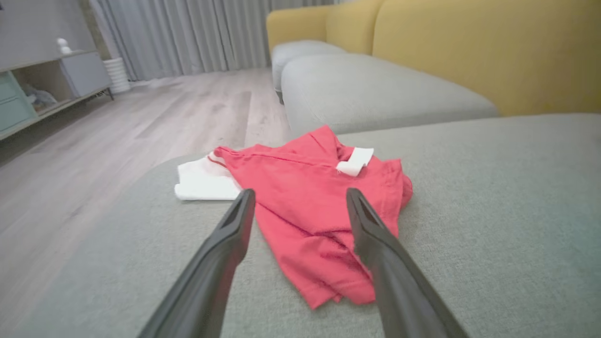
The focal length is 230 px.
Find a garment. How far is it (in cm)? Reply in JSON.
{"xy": [301, 206], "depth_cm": 23.5}
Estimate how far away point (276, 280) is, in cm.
20.3
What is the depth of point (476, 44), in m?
0.738
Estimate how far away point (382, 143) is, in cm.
38.6
